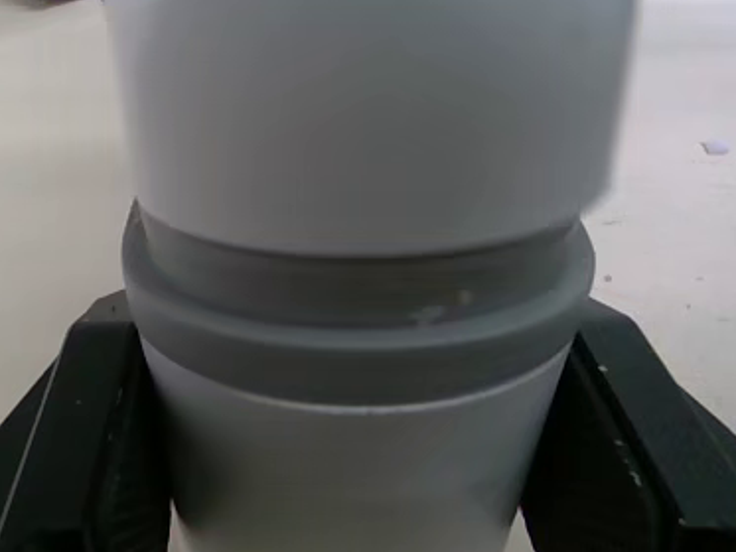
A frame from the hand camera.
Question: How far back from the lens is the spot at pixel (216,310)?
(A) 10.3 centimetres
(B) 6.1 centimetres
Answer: B

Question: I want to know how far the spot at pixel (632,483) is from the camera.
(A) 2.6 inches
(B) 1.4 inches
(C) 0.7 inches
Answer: A

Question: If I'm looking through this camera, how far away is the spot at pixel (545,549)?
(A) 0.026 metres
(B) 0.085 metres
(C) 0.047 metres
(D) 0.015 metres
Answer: B

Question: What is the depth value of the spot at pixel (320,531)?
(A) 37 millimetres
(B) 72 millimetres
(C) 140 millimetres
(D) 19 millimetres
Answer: B

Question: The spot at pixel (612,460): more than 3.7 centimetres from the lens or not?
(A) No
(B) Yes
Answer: B

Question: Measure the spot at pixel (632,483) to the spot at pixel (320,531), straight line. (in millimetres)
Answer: 27 millimetres

